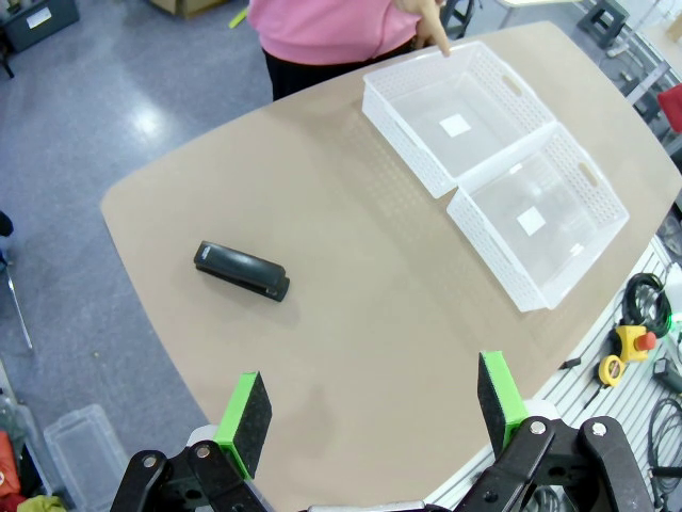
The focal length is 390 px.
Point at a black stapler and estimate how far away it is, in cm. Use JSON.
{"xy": [261, 276], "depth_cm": 43.2}
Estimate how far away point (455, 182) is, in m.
0.50
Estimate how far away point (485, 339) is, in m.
0.51
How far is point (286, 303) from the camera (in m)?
0.48
